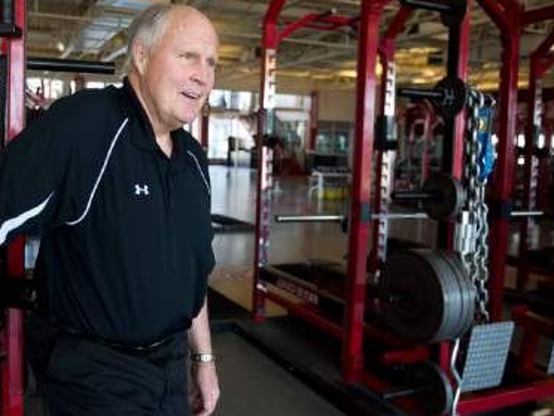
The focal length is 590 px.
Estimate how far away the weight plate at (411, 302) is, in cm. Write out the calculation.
Edges: (412, 250), (412, 342)
Real size ~ 33.6 cm
Size in pixels = 342 - 250 = 92 px
Depth = focal length * real size / size in pixels = 590 * 33.6 / 92 = 215.5 cm
